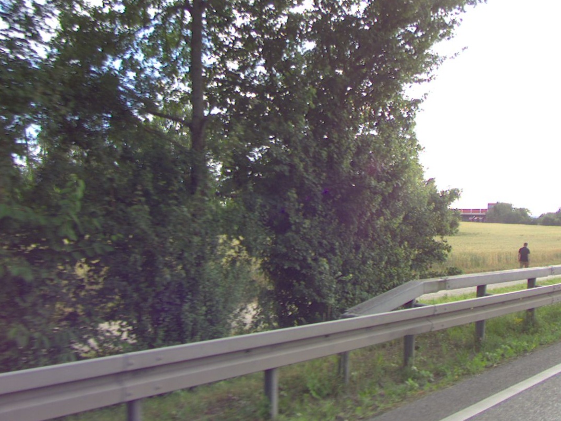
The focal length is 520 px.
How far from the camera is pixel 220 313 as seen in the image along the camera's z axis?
1406cm

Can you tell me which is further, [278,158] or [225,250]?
[278,158]

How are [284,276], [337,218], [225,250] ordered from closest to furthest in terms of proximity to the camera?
[225,250]
[337,218]
[284,276]

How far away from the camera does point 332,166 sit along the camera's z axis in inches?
329

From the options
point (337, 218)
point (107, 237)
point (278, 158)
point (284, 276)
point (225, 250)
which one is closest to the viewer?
point (107, 237)

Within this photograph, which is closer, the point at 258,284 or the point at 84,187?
the point at 84,187

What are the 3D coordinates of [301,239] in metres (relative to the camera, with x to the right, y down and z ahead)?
(0.30, 0.42, 7.78)

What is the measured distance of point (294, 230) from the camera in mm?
7840

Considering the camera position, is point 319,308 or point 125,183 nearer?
point 125,183

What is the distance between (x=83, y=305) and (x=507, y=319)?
6.62 metres

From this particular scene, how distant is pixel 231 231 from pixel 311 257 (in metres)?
1.25

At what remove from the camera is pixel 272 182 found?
8093 millimetres

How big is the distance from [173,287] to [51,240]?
57.3 inches

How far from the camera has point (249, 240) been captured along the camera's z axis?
7081 mm

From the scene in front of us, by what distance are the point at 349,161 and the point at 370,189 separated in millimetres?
569

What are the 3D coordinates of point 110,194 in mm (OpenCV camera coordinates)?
(-2058, -189, 6128)

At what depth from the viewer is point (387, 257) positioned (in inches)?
365

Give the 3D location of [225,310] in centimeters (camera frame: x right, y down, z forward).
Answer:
(-157, 274, 1454)

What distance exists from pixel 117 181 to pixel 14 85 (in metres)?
1.50

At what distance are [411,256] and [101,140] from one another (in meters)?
6.30

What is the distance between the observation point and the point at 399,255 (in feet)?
32.4

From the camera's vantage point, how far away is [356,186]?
835 cm

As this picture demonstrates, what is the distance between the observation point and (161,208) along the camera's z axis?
6.35 meters
